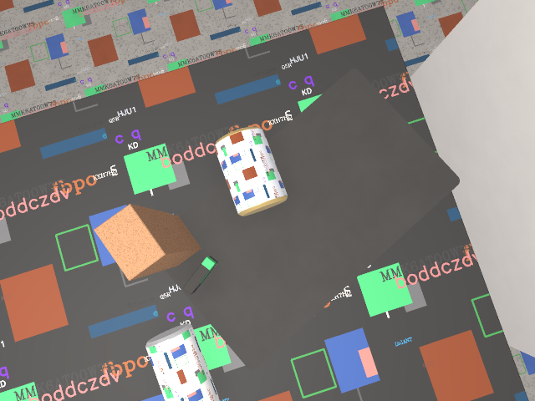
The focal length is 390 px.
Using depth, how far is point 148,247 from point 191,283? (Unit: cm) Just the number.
18.0

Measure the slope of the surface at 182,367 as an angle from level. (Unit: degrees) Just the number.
22

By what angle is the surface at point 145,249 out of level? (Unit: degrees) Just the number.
0

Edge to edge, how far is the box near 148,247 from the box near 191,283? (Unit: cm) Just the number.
1.7

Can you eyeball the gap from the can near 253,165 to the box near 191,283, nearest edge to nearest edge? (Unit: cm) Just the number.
7.4

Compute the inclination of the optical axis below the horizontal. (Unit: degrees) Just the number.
85

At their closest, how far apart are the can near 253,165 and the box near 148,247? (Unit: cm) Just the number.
7.5

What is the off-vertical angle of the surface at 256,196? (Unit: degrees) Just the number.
82

